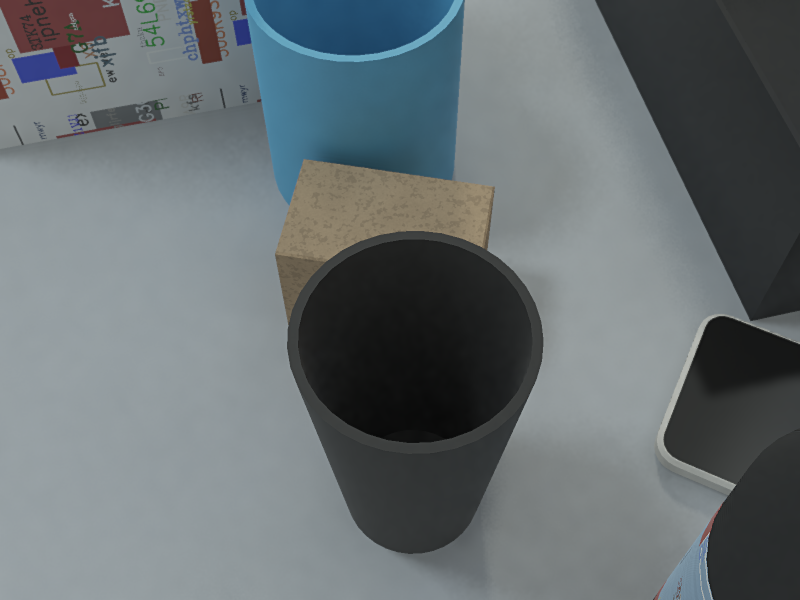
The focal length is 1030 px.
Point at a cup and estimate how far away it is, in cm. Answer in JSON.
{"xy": [414, 378], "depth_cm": 35.8}
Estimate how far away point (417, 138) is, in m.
0.40
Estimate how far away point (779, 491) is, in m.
0.21
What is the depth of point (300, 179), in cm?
38.6
